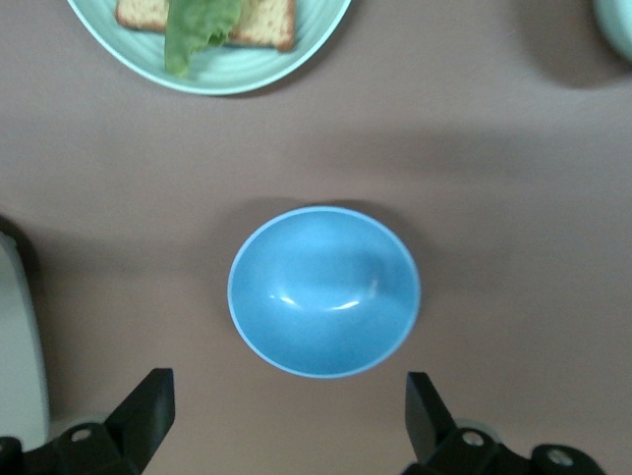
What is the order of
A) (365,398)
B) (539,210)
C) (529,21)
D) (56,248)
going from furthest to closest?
(365,398), (56,248), (539,210), (529,21)

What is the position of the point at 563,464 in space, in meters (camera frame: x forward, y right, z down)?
(0.091, 0.058, 0.053)

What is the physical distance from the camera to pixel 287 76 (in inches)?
11.22

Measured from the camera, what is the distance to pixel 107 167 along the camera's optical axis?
1.014 feet

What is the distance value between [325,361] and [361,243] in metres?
0.097

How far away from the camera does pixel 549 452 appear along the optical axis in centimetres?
9.6

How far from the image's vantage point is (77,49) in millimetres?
283

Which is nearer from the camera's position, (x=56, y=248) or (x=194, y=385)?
(x=56, y=248)

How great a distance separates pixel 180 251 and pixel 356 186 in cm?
15.5

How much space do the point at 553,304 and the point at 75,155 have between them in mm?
410

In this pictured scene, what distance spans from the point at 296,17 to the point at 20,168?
0.244m

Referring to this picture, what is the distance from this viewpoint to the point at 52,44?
0.282m

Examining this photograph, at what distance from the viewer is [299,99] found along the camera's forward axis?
289mm

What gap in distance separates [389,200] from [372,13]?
5.19 inches

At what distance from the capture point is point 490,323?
342 millimetres

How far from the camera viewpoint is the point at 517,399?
0.365 meters

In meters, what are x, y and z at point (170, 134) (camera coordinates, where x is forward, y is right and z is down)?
(0.300, -0.110, -0.078)

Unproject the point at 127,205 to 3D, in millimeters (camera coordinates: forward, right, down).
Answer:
(318, -152, -26)

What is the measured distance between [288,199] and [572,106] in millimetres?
219

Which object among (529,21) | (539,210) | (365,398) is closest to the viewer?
(529,21)

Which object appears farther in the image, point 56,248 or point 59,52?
point 56,248

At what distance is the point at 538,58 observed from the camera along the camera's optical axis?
27.6cm

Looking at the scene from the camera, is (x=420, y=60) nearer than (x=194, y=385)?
Yes
